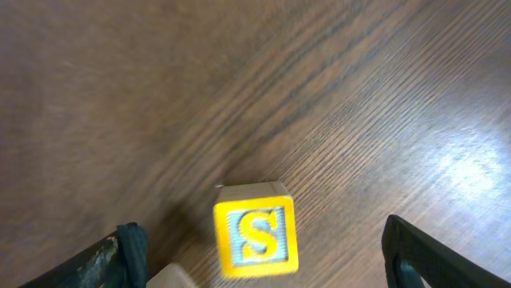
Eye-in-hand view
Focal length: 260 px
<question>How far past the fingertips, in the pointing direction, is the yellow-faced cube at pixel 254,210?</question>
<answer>7 mm.</answer>
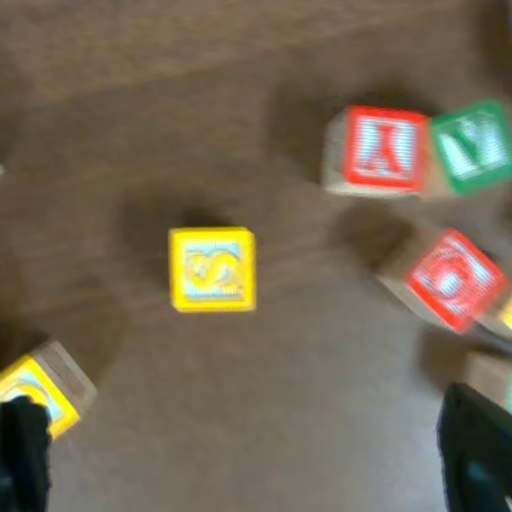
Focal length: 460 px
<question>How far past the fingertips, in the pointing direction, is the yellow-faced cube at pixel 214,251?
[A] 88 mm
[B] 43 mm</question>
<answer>[A] 88 mm</answer>
